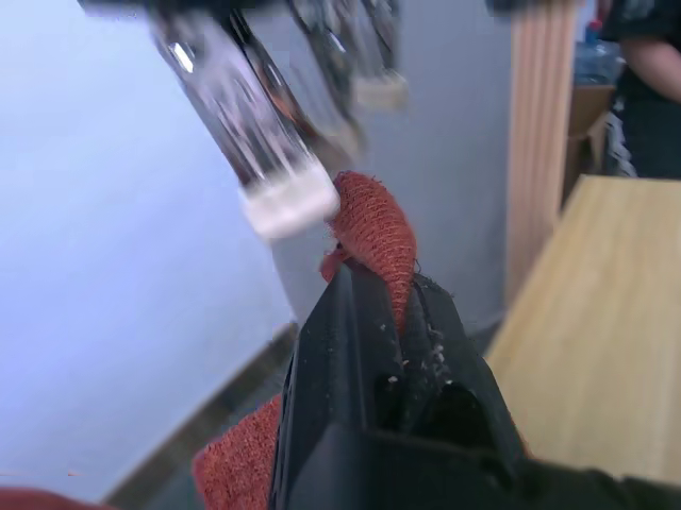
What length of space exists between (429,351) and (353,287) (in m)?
0.017

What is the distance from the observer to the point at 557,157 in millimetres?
376

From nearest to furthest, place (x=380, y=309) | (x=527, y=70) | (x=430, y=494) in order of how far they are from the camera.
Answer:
(x=430, y=494), (x=380, y=309), (x=527, y=70)

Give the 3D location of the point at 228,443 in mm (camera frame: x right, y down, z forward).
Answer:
(-23, 38, 84)

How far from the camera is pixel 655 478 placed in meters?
0.201

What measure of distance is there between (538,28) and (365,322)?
0.349m

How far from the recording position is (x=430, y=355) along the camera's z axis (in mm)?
65

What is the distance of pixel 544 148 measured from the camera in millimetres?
375

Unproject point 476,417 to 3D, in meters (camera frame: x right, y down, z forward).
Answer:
(0.020, 0.024, 0.061)

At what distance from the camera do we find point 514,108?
0.368m

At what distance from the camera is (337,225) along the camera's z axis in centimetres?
9.2

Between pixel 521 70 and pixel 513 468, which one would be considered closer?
pixel 513 468

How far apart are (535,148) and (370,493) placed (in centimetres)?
39.7

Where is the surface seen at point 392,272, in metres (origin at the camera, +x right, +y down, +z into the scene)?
(0.010, 0.003, 0.080)

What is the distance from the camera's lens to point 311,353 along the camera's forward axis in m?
0.068

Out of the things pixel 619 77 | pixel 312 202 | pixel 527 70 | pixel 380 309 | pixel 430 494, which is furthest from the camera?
pixel 619 77

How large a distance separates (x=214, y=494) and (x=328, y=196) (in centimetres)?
6.6

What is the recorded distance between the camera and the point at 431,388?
62mm

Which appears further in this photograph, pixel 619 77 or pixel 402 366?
pixel 619 77

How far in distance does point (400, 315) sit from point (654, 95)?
3.569 ft

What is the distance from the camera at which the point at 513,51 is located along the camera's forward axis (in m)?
0.336

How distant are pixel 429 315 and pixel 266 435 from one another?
4.2 cm

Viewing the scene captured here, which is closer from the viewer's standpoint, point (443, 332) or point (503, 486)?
point (503, 486)
